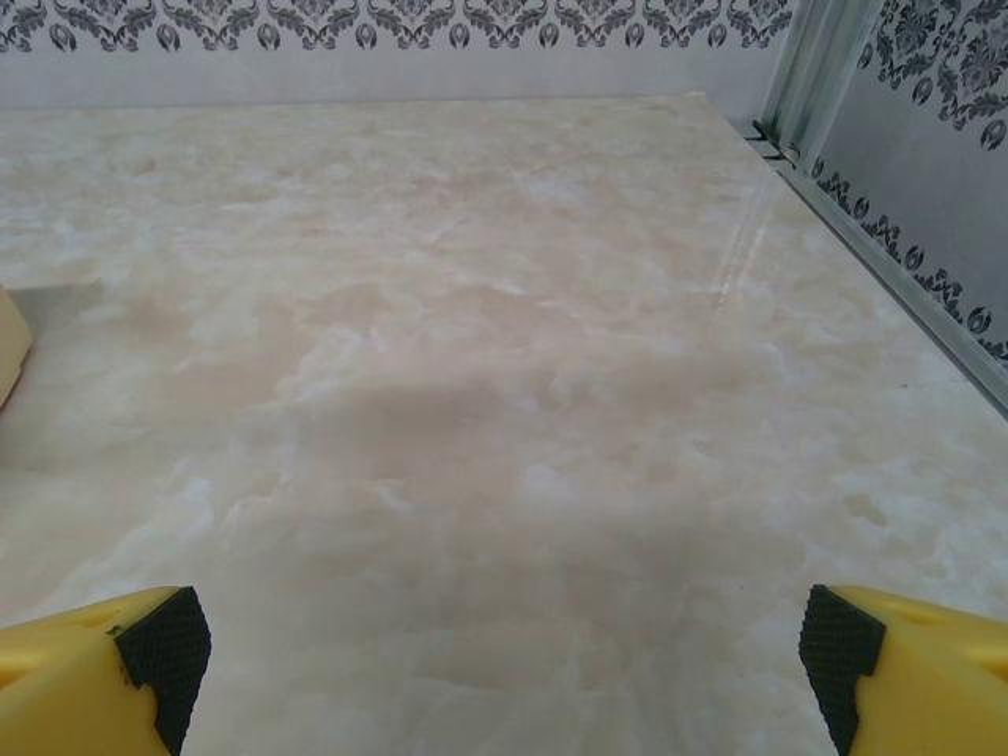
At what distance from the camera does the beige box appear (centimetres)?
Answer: 23.0
